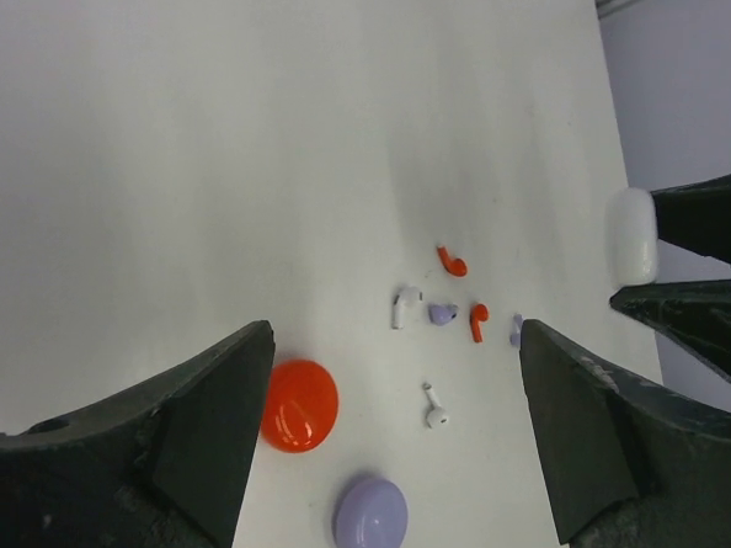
What's the distance between the gripper's fingertips and the red disc? (in mm) No need to be exact.

127 millimeters, roughly.

What's the distance between the gripper's fingertips and the white earbud located at (409, 296)? (in mm) No need to be exact.

190 millimeters, roughly.

